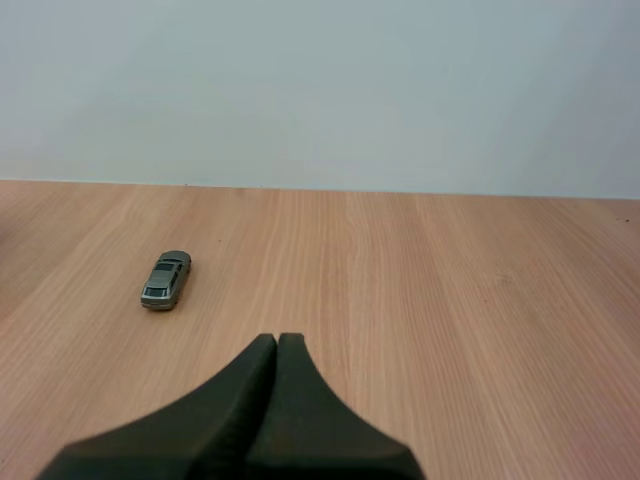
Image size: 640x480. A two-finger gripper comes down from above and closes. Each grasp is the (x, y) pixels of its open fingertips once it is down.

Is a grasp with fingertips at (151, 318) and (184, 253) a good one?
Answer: Yes

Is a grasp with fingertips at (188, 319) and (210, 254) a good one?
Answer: No

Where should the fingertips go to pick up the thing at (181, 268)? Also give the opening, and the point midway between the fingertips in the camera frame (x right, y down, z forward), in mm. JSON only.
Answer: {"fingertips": [[129, 279], [211, 290]], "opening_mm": 75, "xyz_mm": [-130, 35, 328]}

